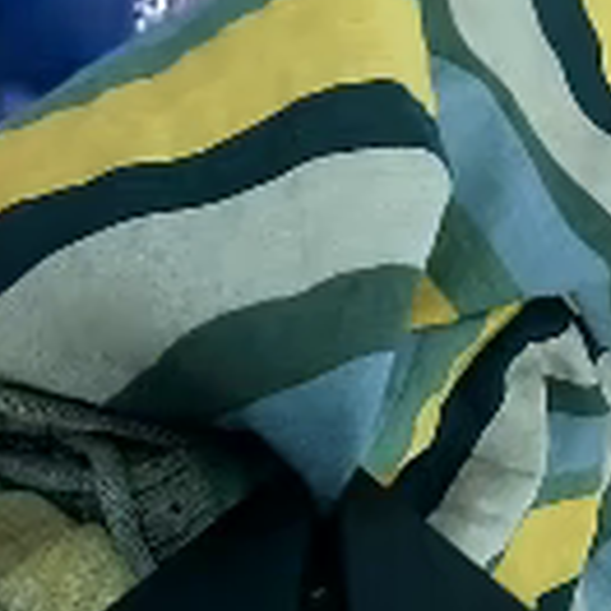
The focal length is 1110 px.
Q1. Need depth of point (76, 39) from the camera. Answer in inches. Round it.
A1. 10

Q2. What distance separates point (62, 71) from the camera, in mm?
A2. 242

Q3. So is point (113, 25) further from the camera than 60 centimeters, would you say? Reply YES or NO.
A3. NO

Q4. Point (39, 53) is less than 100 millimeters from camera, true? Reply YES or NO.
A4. NO

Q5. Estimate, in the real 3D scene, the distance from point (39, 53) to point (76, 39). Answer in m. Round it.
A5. 0.01

